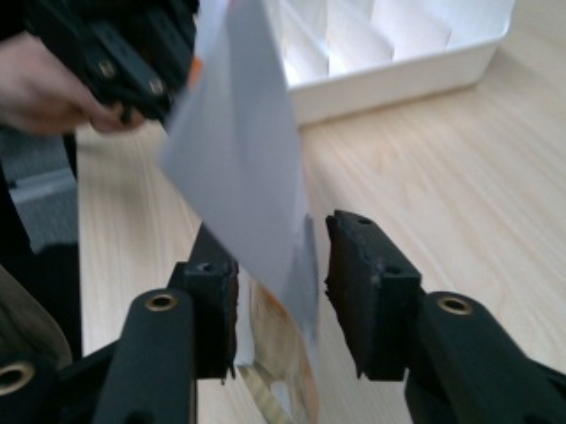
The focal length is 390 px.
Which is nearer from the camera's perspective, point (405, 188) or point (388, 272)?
point (388, 272)

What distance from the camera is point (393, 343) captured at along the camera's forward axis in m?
0.079

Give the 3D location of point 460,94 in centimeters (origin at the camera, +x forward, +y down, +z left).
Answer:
(36.9, -10.8, -16.2)

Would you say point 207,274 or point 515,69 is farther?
point 515,69

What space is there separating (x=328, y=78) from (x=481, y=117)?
143 millimetres

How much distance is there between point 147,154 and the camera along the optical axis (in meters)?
0.334

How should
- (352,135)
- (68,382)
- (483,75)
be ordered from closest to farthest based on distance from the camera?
(68,382)
(352,135)
(483,75)

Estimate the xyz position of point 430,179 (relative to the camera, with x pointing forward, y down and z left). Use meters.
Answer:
(0.305, -0.025, -0.112)

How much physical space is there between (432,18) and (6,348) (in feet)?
1.568

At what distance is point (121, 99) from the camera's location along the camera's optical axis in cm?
17.5

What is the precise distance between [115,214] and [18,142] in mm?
1390

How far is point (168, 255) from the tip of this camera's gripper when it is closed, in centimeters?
17.6

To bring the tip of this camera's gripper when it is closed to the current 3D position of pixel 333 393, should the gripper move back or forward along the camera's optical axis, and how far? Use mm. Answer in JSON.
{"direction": "forward", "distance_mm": 97}

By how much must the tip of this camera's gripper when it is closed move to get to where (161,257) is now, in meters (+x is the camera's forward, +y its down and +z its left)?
(0.154, 0.026, 0.085)

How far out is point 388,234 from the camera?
274 mm

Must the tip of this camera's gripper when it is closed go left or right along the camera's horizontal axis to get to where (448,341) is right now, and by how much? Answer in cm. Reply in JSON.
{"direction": "right", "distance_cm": 2.7}

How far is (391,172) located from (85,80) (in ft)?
0.745

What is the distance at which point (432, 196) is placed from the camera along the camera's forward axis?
0.293 meters

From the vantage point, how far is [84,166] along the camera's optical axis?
328mm

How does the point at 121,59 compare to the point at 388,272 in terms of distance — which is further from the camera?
the point at 121,59

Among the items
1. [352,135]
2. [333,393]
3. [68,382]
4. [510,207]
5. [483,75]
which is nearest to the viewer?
[68,382]

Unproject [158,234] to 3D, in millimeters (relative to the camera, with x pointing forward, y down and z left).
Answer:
(280, 16, 93)

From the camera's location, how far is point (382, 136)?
0.337 meters

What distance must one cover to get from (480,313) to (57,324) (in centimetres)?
34.9

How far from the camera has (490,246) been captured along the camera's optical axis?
0.265 metres

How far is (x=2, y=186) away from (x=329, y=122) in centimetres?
40.4

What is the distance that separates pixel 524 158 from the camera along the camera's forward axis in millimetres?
315
